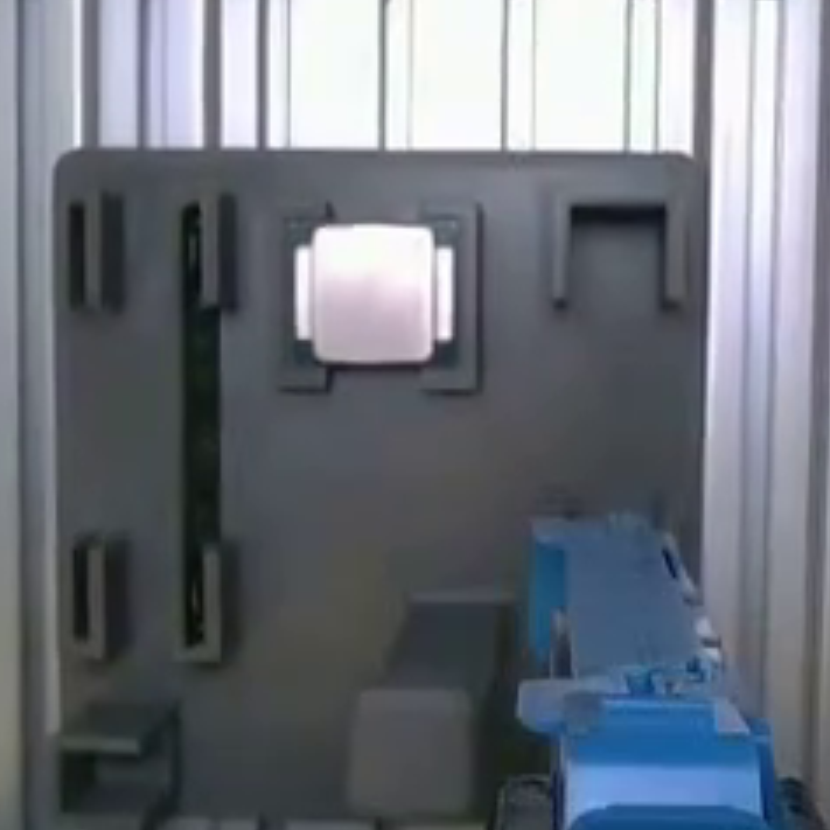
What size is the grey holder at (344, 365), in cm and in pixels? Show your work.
True size ~ 20.3 cm
Opposite edges: (61, 486), (695, 486)
Size in pixels = 695 - 61 = 634 px
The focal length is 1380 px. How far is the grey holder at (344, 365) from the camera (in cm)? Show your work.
Depth = focal length * true size / size in pixels = 1380 * 20.3 / 634 = 44.2 cm
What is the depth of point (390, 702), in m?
0.31
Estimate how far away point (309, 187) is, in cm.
43.6
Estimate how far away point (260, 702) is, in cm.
44.7
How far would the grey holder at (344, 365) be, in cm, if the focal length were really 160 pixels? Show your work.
Depth = focal length * true size / size in pixels = 160 * 20.3 / 634 = 5.1 cm
